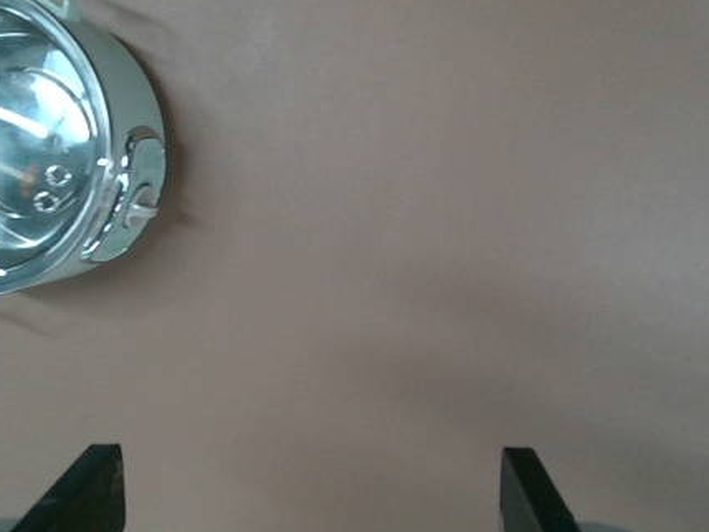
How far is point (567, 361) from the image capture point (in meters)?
0.628

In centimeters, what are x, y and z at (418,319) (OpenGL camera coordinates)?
(6.2, -5.2, -62.5)

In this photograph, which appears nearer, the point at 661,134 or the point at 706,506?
the point at 661,134

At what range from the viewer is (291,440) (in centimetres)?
64.6

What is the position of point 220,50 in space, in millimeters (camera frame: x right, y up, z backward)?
(-126, 202, -591)

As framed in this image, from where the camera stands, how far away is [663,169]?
1.965 ft

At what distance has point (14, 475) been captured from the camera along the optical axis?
2.157ft

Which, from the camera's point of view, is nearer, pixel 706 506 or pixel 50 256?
pixel 50 256

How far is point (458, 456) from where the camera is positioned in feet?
2.115

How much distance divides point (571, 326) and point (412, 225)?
18.3cm

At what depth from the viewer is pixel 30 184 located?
1.814 feet

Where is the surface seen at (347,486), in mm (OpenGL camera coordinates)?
(-7, -221, -652)

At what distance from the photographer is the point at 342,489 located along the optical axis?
0.652 metres

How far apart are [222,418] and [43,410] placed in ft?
0.595

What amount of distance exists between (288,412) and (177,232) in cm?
20.8

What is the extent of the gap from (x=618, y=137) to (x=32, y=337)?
60.2 cm

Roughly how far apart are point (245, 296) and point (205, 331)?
53mm

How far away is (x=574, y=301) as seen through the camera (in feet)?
2.032

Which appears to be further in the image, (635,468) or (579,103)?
(635,468)

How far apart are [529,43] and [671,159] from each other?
173mm

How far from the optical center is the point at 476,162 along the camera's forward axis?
602 mm

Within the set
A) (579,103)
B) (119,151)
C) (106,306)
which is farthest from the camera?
(106,306)

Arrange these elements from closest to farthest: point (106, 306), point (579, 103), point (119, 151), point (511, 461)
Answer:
point (511, 461) → point (119, 151) → point (579, 103) → point (106, 306)
